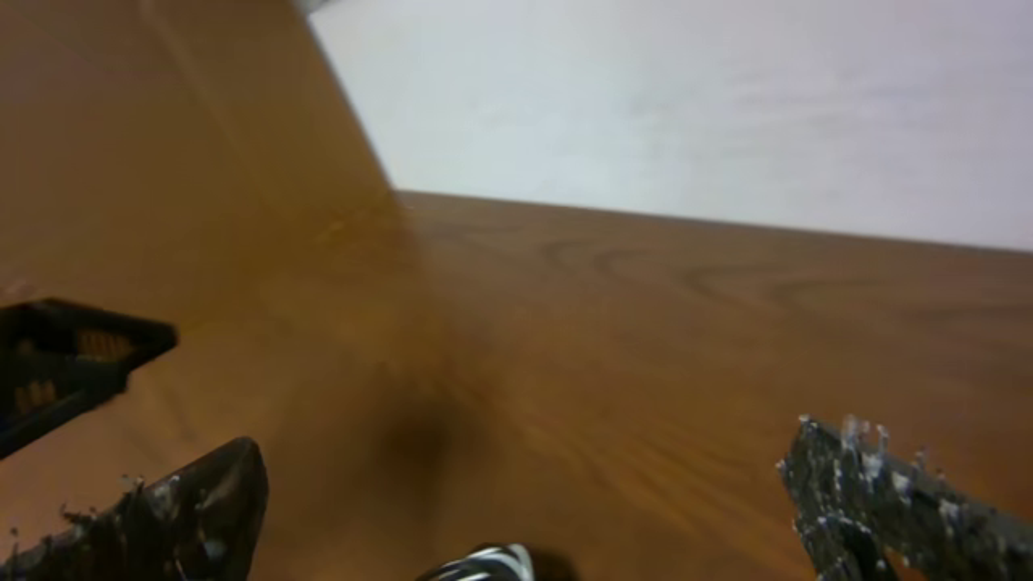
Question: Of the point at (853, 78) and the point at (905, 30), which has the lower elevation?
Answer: the point at (853, 78)

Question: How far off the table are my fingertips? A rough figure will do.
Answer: 27 cm

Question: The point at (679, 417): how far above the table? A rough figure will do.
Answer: 0 cm

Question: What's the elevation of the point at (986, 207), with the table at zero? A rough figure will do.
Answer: 4 cm

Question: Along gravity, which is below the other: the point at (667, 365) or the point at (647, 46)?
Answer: the point at (667, 365)

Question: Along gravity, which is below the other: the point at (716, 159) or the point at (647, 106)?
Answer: the point at (716, 159)

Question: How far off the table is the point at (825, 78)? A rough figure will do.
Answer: 16 cm

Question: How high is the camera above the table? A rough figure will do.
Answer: 34 cm

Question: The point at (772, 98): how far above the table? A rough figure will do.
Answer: 14 cm

